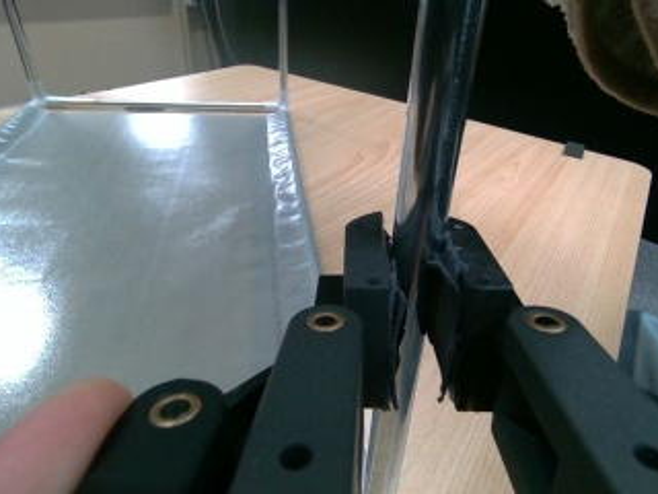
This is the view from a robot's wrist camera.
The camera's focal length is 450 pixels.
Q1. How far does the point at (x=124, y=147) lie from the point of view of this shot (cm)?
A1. approximately 42.9 cm

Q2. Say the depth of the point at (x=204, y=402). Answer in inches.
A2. approximately 2.5 in

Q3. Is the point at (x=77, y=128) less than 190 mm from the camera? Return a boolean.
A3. false

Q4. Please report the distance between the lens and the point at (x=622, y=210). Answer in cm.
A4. approximately 37.1 cm

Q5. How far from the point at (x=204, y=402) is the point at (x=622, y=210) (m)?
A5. approximately 0.416 m

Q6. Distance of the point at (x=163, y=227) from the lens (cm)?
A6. approximately 31.6 cm

